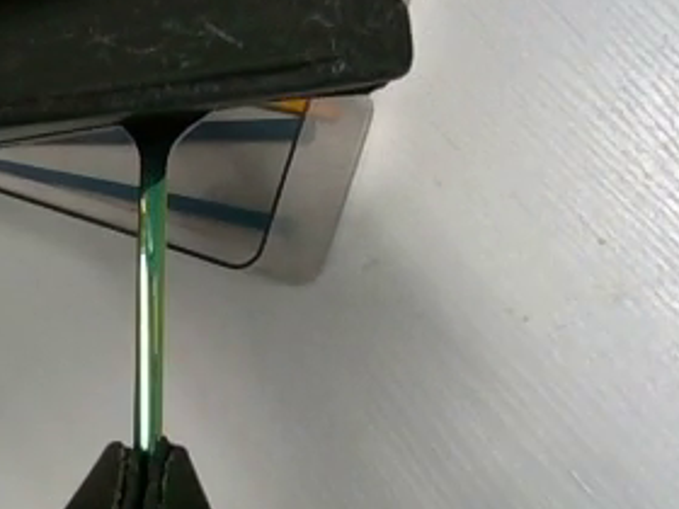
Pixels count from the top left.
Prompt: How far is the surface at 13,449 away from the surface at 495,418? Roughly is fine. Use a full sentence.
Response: The Euclidean distance from the surface at 13,449 to the surface at 495,418 measures 20 cm.

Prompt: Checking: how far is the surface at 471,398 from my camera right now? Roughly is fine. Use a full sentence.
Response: From the look of it, the surface at 471,398 is 34 cm from the camera.

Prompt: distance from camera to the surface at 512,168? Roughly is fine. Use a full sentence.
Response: In this image, the depth of the surface at 512,168 is roughly 34 cm.

